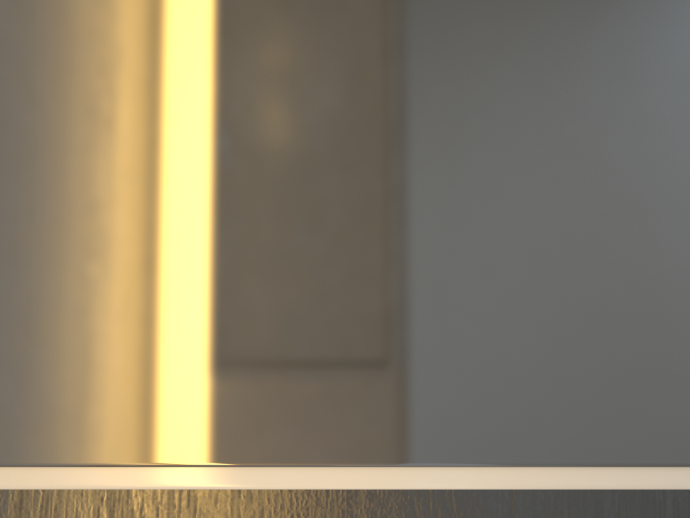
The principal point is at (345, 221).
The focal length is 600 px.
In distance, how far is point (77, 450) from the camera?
240 millimetres

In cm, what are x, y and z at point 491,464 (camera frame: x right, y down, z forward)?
(6, 10, 24)

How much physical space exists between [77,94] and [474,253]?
18 cm

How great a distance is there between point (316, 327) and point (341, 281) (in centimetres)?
2

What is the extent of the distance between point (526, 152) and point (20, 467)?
244 mm

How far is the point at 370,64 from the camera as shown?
0.82 ft

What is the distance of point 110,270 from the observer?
0.25m

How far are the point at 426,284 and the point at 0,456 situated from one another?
19 centimetres

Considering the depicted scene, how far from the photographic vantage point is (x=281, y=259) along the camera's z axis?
0.80 feet

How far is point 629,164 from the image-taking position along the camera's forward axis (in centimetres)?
25

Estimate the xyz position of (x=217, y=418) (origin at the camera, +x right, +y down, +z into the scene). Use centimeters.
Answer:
(-5, 8, 24)

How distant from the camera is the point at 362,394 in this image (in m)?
0.24

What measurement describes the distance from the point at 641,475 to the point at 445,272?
11cm

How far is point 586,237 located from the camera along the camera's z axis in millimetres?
246

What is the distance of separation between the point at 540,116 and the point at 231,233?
0.14m

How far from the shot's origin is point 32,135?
25 cm

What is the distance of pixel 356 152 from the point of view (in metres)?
0.25

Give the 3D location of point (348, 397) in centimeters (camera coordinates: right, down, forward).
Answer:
(0, 7, 24)
